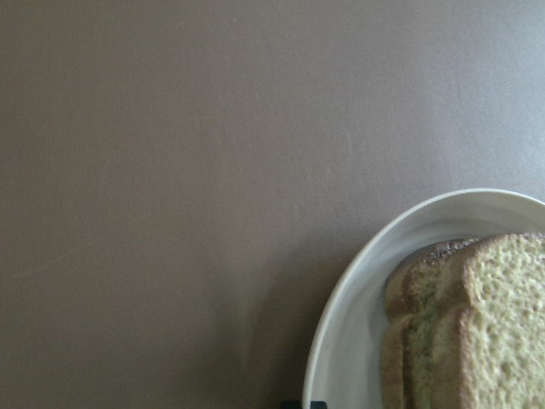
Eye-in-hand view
Query: Tell which is farther away: point x=163, y=112 or point x=466, y=229.
Result: Of point x=163, y=112 and point x=466, y=229, the one sitting further away is point x=466, y=229.
Query: At what distance from the camera does point x=498, y=236 appear?
Result: The camera is separated from point x=498, y=236 by 6.3 inches.
Query: From this vantage point, how far off is point x=344, y=291?
Result: Point x=344, y=291 sits 6.7 inches from the camera.
Query: How far is point x=146, y=176 from point x=379, y=278?
Result: From point x=146, y=176 to point x=379, y=278 it is 4.3 inches.
Query: How far does point x=304, y=46 lie from the point of view of this shot?
Result: The distance from the camera to point x=304, y=46 is 7.9 inches.
Query: So how far away from us is point x=146, y=176 in this picture?
Result: Point x=146, y=176 lies at roughly 6.4 inches from the camera.
